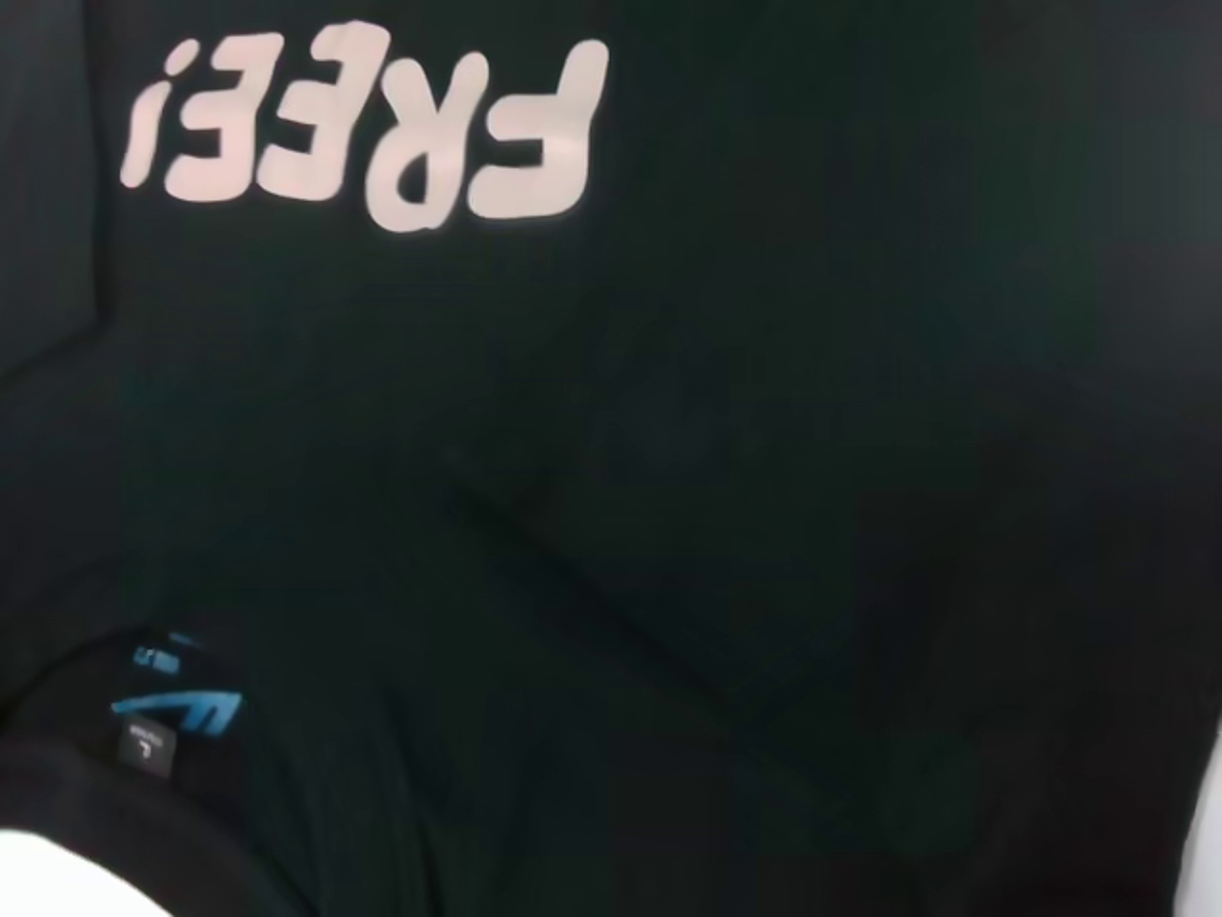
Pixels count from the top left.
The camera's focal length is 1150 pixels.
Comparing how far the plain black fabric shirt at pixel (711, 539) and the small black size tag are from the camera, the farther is the small black size tag.
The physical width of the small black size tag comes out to 1.2 centimeters.
